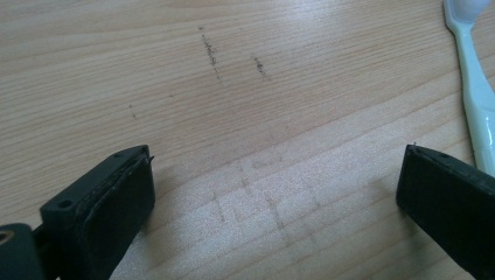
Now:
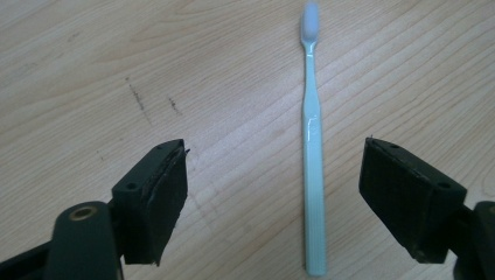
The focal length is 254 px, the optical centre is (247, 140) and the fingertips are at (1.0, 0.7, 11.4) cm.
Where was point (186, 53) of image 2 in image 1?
[286, 14]
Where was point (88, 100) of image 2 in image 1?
[140, 43]
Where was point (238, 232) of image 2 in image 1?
out of view
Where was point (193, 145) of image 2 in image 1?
[283, 122]
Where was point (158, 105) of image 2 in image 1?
[237, 63]
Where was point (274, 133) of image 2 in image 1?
[419, 129]
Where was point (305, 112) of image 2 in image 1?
[476, 104]
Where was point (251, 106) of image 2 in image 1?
[378, 87]
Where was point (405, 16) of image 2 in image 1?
out of view
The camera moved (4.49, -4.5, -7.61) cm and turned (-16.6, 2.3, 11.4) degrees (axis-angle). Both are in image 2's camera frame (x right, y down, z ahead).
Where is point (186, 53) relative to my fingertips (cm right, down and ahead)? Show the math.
Match in image 1: (286, 14)
Lens distortion: small
Without the rotation = (286, 14) rotated by (16.6, -2.3, -11.4) degrees = (244, -101)
Disparity in y = -101 - 53 = -154 px
Pixels from centre = -101 - 140 = -241 px
Depth = (focal length * move down - pixels from centre * move ahead) / disparity = (254 * (-4.5) - (-241) * (-7.61)) / (-154) = (-1143 - 1834.01) / (-154) = -2977.01 / (-154) = 19.3 cm
Right of the camera = (x - centre x) * depth / focal length = (186 - 247) * 19.3 / 254 = -4.6 cm
Down from the camera = (y - centre y) * depth / focal length = (53 - 140) * 19.3 / 254 = -6.6 cm
Offset = (right, down, depth) - fingertips = (-4.6, -6.6, 19.3) - (1.0, 0.7, 11.4) = (-5.6, -7.3, 7.9) cm
Between the fingers? no
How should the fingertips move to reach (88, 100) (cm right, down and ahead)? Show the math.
Match in image 1: (140, 43)
Lens distortion: small
Without the rotation = (140, 43) rotated by (16.6, -2.3, -11.4) degrees = (81, -27)
Disparity in y = -27 - 100 = -127 px
Pixels from centre = -27 - 140 = -167 px
Depth = (focal length * move down - pixels from centre * move ahead) / disparity = (254 * (-4.5) - (-167) * (-7.61)) / (-127) = (-1143 - 1270.87) / (-127) = -2413.87 / (-127) = 19.0 cm
Right of the camera = (x - centre x) * depth / focal length = (88 - 247) * 19.0 / 254 = -11.9 cm
Down from the camera = (y - centre y) * depth / focal length = (100 - 140) * 19.0 / 254 = -3.0 cm
Offset = (right, down, depth) - fingertips = (-11.9, -3.0, 19.0) - (1.0, 0.7, 11.4) = (-12.9, -3.7, 7.6) cm
Between the fingers? no
